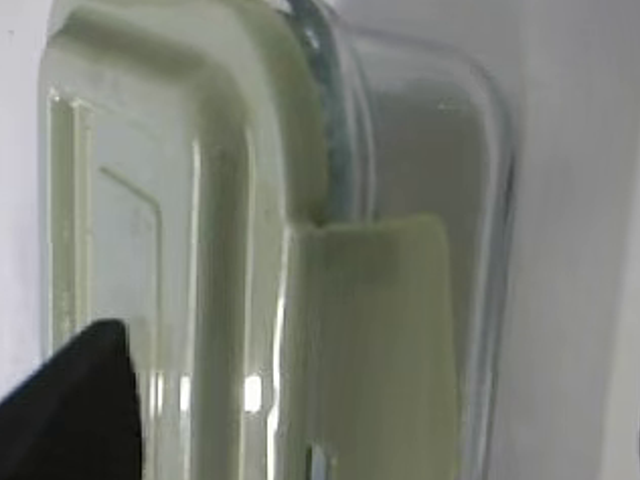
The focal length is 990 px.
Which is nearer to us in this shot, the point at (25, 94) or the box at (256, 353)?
That would be the box at (256, 353).

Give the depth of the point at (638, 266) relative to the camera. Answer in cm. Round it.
Around 15cm.

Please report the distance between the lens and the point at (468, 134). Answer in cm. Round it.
It's roughly 18cm from the lens.

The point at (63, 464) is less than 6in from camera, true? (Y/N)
Y.

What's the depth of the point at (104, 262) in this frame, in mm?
Roughly 191mm.

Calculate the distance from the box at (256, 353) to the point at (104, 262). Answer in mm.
That's roughly 57mm.

